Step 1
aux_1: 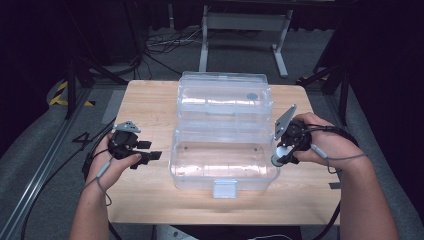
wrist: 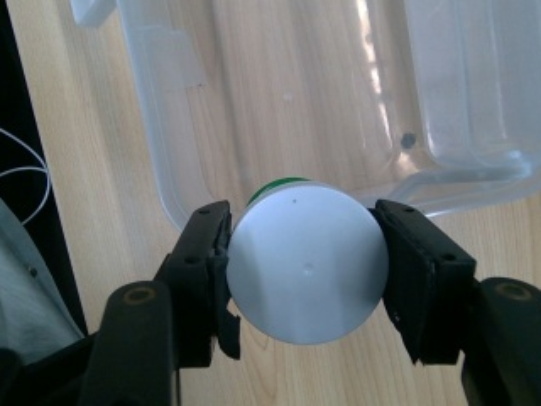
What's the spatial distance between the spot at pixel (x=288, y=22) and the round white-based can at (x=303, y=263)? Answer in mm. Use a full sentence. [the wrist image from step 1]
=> The actual distance between the spot at pixel (x=288, y=22) and the round white-based can at (x=303, y=263) is close to 213 mm.
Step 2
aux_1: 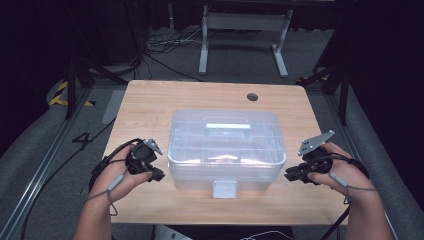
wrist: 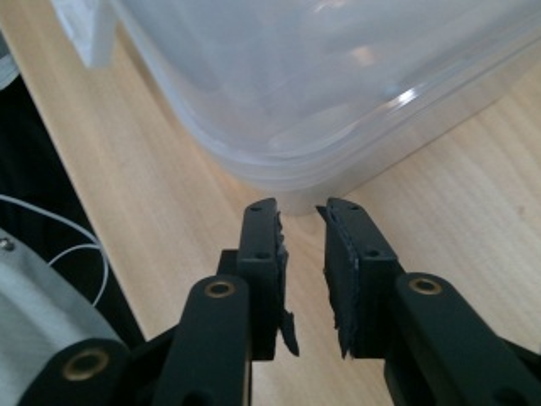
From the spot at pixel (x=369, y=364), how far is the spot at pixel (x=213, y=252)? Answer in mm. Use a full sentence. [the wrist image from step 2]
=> The direct distance between the spot at pixel (x=369, y=364) and the spot at pixel (x=213, y=252) works out to 106 mm.
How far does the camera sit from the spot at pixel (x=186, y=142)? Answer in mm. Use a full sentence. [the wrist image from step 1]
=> The camera is separated from the spot at pixel (x=186, y=142) by 251 mm.
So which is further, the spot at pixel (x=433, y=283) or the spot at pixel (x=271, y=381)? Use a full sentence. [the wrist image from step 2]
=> Of the two, the spot at pixel (x=433, y=283) and the spot at pixel (x=271, y=381), the farther is the spot at pixel (x=271, y=381).
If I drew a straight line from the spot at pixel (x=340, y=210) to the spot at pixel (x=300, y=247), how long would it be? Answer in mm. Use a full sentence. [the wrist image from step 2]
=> A string stretched from the spot at pixel (x=340, y=210) to the spot at pixel (x=300, y=247) would measure 113 mm.
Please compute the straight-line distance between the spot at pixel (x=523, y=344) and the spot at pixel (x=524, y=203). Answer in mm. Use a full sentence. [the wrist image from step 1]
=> A string stretched from the spot at pixel (x=523, y=344) to the spot at pixel (x=524, y=203) would measure 269 mm.
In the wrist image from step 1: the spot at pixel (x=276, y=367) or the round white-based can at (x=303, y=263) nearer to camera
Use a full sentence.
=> Of the two, the spot at pixel (x=276, y=367) and the round white-based can at (x=303, y=263), the one nearest the camera is the round white-based can at (x=303, y=263).
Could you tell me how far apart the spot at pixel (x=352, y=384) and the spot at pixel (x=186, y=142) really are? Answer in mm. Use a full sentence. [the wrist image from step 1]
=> The distance separating the spot at pixel (x=352, y=384) and the spot at pixel (x=186, y=142) is roughly 215 mm.
